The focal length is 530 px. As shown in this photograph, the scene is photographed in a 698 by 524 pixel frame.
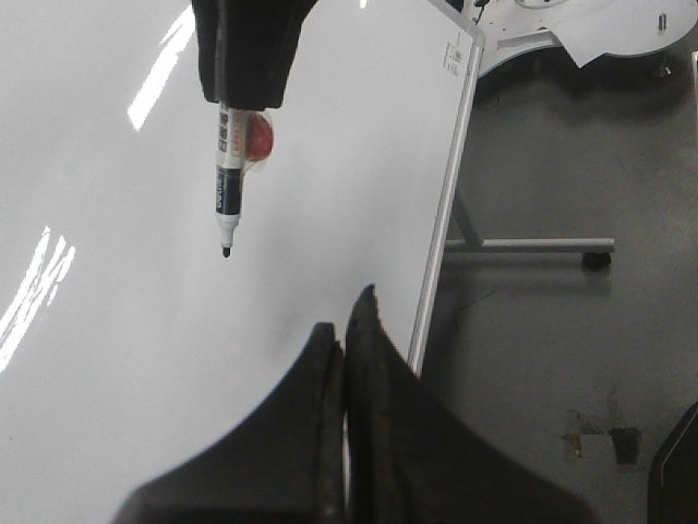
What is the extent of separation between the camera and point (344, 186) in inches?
20.68

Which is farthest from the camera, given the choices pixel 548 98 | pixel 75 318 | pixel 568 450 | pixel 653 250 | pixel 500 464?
pixel 548 98

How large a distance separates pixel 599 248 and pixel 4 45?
1.17 m

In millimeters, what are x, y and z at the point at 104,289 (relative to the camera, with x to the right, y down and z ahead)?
(-179, 38, 392)

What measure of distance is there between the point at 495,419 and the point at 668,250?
54.4 cm

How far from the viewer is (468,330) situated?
4.233ft

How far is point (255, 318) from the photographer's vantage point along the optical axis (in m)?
0.44

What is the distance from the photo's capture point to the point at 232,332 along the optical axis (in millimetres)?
427

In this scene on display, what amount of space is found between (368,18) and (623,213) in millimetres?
971

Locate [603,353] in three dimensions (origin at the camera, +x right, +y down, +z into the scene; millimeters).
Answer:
(536, 243, 1138)

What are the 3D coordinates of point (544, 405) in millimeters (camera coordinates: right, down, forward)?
(406, 350, 1124)

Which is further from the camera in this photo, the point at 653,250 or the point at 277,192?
the point at 653,250

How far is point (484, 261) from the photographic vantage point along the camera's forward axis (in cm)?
137.9

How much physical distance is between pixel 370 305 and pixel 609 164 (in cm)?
145.4

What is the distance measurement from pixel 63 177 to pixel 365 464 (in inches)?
15.42

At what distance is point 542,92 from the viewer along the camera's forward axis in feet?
5.36

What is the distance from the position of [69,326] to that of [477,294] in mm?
1092

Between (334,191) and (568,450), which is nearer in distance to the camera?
(334,191)

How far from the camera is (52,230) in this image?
0.39m

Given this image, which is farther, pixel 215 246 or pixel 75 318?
pixel 215 246

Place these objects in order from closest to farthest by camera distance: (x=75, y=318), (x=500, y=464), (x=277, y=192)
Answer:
1. (x=500, y=464)
2. (x=75, y=318)
3. (x=277, y=192)

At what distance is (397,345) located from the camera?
52.1 cm

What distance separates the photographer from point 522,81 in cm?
169.6
